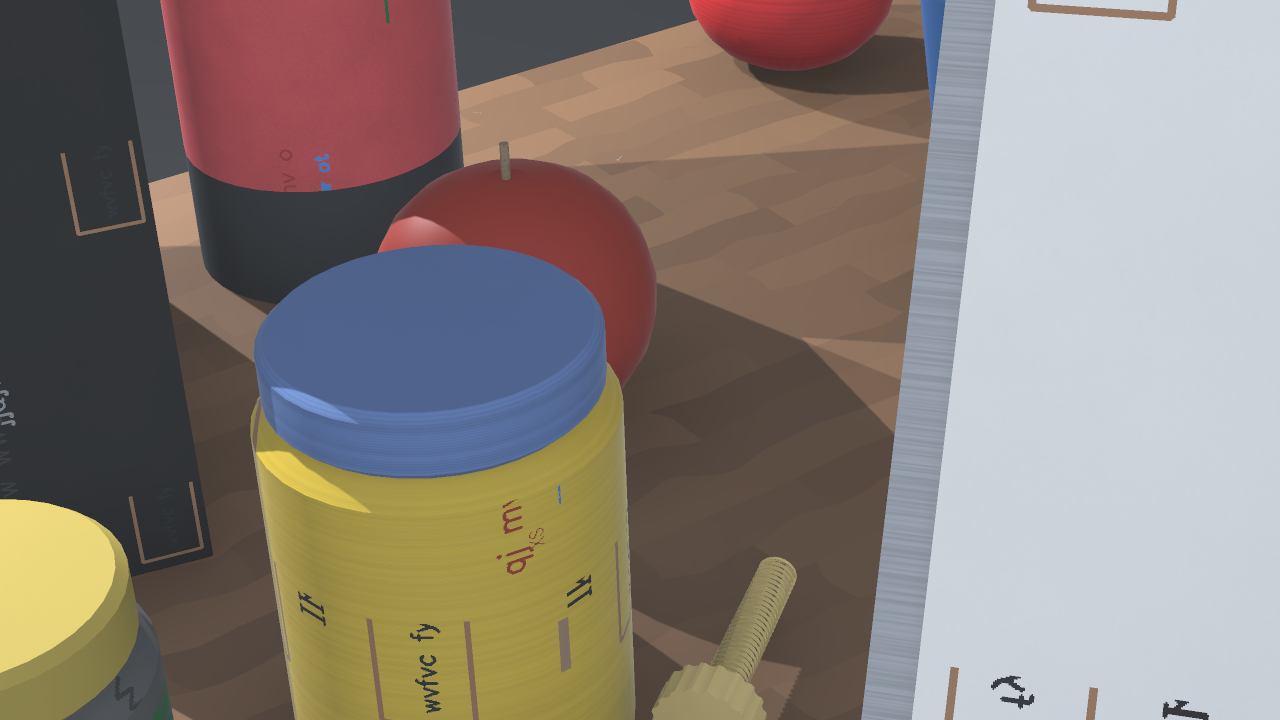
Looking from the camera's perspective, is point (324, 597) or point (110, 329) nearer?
point (324, 597)

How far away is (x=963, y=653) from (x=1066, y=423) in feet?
0.147

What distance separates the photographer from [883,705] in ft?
1.191

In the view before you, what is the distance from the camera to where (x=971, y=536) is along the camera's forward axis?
36.0 cm

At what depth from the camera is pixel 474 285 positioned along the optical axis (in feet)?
1.369

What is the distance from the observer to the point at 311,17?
0.583 meters

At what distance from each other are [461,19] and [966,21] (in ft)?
7.403

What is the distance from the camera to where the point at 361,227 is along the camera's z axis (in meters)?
0.621

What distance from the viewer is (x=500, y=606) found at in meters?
0.397

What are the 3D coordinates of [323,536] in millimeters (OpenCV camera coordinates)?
(-61, 34, 393)

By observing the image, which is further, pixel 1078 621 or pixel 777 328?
pixel 777 328

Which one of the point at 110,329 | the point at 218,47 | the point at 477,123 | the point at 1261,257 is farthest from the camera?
the point at 477,123

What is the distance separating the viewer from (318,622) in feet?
1.336

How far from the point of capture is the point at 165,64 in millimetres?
2476

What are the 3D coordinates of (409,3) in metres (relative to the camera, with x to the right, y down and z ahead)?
(-0.068, -0.105, 0.598)

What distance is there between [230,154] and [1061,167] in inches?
12.66

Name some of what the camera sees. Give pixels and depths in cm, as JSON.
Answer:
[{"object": "bolt", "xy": [734, 656], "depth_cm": 45.7}]

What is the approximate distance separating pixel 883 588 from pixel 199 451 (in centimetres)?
26.1
